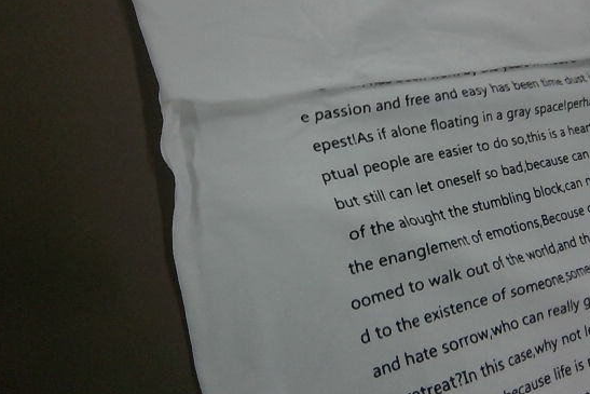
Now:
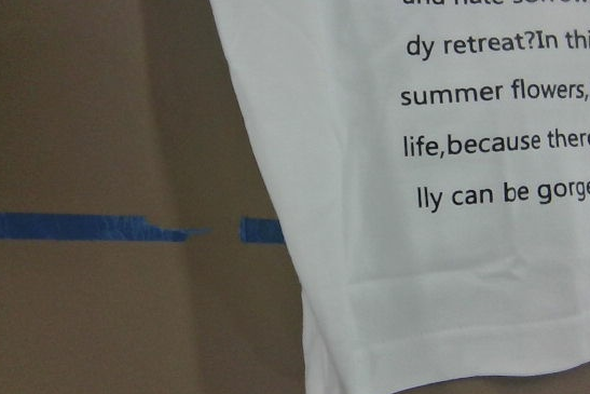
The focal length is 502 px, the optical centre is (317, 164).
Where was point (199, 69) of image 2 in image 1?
out of view
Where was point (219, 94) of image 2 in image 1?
out of view
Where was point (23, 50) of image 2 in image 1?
out of view
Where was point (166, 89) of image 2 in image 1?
out of view
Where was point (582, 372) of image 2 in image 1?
out of view
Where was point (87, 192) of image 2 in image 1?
out of view
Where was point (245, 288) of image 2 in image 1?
out of view
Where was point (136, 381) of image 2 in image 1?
out of view
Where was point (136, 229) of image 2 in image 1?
out of view
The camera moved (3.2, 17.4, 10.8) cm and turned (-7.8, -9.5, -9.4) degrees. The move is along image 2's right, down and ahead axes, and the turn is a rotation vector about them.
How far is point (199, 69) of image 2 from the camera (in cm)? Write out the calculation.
Match in image 1: out of view, so can't triangulate
Estimated depth ≈ 20.4 cm
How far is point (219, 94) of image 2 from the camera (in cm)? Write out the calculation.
Match in image 1: out of view, so can't triangulate
Estimated depth ≈ 20.5 cm
